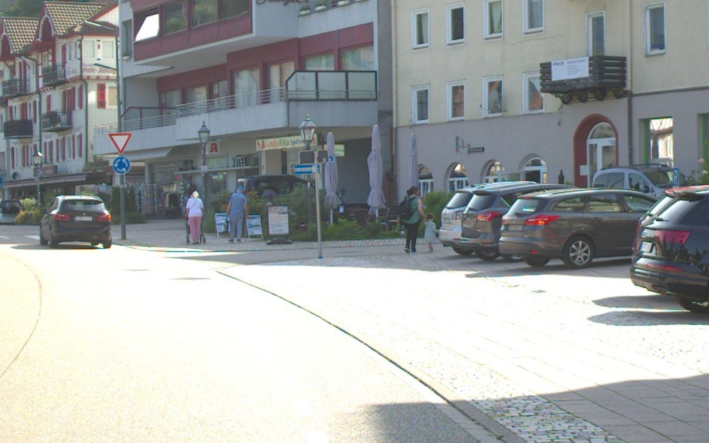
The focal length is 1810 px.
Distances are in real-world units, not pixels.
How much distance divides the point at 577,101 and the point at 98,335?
4233cm

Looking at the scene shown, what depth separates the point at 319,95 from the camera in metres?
71.2

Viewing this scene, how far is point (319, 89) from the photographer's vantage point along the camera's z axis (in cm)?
7107

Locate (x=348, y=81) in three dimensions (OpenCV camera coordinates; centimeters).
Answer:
(-22, -551, 7179)

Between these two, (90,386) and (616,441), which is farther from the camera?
(90,386)

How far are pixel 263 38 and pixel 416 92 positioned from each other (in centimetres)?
1148

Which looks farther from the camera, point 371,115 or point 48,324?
point 371,115

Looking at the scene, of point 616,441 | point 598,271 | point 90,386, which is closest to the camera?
point 616,441

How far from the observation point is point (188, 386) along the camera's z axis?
49.9ft

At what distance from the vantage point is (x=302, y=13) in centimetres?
7896

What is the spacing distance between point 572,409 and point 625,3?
154 ft

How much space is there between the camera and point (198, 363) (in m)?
17.4

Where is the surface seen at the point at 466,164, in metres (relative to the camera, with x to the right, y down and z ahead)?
(4.17, -2.12, 67.58)

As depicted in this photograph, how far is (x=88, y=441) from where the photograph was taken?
11847 millimetres

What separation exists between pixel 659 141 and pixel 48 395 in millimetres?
45522

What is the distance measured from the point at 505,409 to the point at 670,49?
4540cm

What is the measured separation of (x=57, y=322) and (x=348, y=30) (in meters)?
54.3

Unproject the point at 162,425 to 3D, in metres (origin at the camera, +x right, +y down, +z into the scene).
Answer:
(-1.34, 1.42, 12.69)

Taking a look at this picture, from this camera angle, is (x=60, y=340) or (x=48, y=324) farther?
(x=48, y=324)

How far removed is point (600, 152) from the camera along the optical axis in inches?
2395

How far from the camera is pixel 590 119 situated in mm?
60832

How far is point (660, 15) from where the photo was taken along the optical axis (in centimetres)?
5785

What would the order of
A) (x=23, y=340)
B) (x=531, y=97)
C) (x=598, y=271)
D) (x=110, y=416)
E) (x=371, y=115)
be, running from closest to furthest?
(x=110, y=416) → (x=23, y=340) → (x=598, y=271) → (x=531, y=97) → (x=371, y=115)
